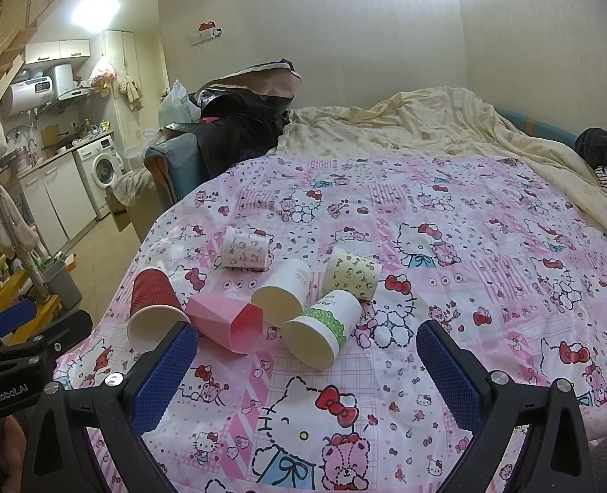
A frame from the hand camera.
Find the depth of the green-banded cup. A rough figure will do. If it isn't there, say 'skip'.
Around 258 millimetres.
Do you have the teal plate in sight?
No.
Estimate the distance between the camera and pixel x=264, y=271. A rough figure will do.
Around 438 millimetres.
